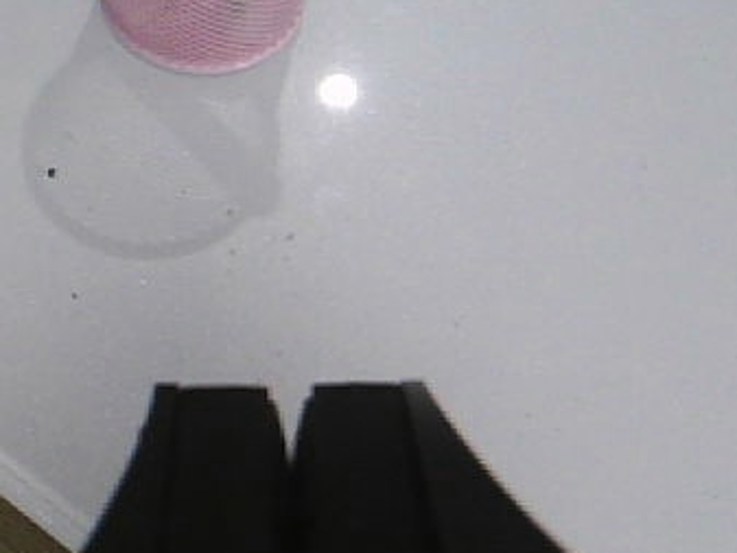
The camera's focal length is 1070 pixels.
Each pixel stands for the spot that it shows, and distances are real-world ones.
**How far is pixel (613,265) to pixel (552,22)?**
Close to 0.105 meters.

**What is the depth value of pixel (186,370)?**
0.356 meters or so.

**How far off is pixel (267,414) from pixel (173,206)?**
Around 0.276 meters.

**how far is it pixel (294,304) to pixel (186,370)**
About 0.043 meters apart.

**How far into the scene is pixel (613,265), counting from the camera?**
Pixel (613,265) sits about 0.394 meters away.

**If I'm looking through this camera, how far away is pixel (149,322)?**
The camera is 0.360 meters from pixel (149,322).

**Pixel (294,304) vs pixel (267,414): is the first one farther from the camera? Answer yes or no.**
yes

